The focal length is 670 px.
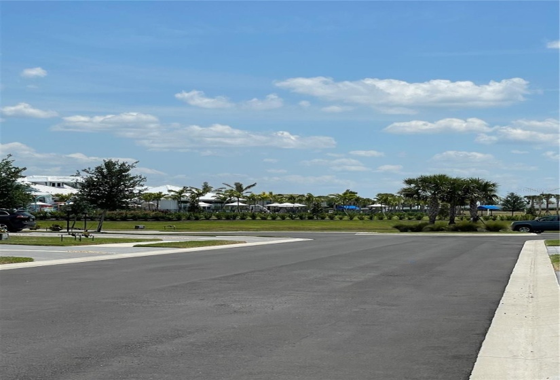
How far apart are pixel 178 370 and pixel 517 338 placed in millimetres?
4541

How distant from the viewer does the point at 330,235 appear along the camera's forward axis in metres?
43.2

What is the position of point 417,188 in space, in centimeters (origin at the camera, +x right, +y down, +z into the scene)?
(1142, -8, 5559)

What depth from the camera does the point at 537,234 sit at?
1783 inches

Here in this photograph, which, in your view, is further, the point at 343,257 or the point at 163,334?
the point at 343,257

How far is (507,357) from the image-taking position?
7621mm

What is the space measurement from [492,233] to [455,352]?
4089cm

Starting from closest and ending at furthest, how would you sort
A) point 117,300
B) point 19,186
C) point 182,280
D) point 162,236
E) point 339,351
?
1. point 339,351
2. point 117,300
3. point 182,280
4. point 162,236
5. point 19,186

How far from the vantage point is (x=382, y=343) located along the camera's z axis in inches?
322

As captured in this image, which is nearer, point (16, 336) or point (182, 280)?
point (16, 336)

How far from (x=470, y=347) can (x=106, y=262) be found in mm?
14609

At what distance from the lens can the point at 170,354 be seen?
7477 mm

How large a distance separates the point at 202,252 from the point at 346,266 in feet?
28.1

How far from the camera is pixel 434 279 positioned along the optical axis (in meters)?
15.8

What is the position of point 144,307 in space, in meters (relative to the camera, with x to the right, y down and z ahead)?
(-2.21, 1.92, 10.91)

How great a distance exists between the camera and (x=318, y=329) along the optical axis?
9.09 metres

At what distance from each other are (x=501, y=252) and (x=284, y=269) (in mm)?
11799

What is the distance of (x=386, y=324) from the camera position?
9500mm

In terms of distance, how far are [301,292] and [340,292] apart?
772 millimetres

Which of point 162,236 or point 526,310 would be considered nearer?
point 526,310

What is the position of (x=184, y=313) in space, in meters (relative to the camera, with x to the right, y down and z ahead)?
(-1.47, 1.91, 10.38)

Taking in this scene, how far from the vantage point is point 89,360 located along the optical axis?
23.5ft

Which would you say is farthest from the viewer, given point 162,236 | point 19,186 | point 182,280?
point 19,186
